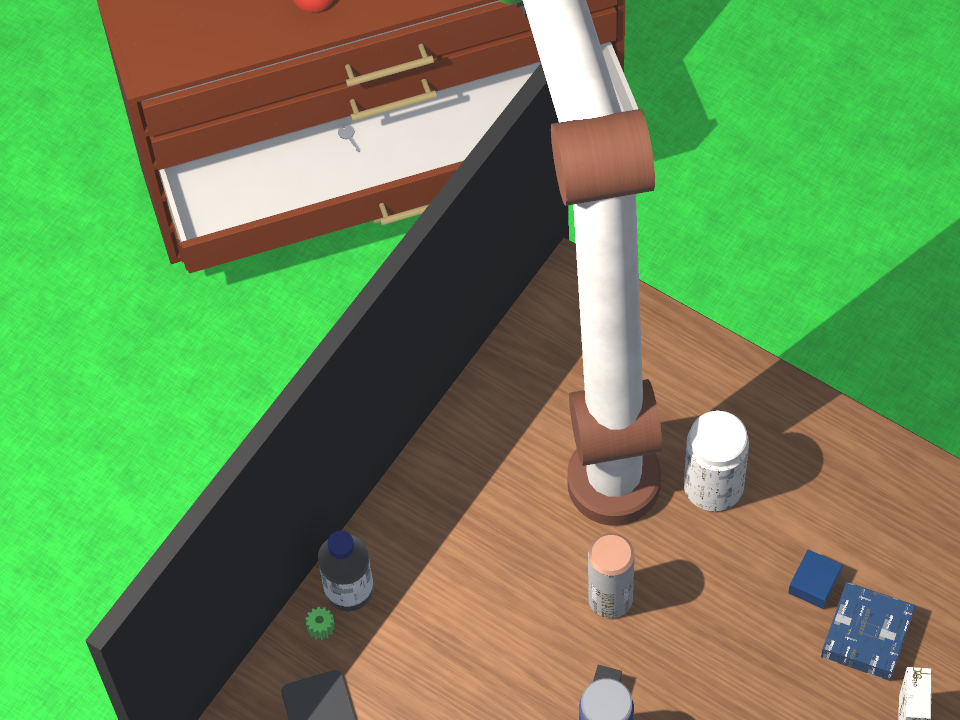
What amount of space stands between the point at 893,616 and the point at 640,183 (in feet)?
2.28

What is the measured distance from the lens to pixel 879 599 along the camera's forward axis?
3240 millimetres

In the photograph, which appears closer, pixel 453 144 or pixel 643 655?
pixel 643 655

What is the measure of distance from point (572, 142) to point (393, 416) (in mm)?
584

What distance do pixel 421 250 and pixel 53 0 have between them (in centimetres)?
194.3

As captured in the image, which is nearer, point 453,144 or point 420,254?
point 420,254

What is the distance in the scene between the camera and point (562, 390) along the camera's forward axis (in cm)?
341.6

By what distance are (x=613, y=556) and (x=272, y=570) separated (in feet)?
1.29

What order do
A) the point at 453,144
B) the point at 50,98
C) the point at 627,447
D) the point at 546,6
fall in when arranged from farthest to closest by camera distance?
the point at 50,98 → the point at 453,144 → the point at 627,447 → the point at 546,6

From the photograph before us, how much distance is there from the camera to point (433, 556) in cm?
331.7

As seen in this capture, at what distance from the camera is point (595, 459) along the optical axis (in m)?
3.18

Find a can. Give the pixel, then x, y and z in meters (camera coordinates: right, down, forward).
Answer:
[610, 575], at (0.149, 0.246, 3.156)

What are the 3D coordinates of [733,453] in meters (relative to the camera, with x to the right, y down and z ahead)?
(0.294, 0.109, 3.216)

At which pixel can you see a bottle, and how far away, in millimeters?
(345, 571), 3200 millimeters

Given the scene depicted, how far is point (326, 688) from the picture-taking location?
3.23 metres

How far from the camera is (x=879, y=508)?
10.915 ft

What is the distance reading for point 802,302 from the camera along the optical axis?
4.50m

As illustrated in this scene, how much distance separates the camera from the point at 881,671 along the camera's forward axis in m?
3.21

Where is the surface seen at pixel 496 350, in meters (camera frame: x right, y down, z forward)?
(0.021, -0.012, 3.446)
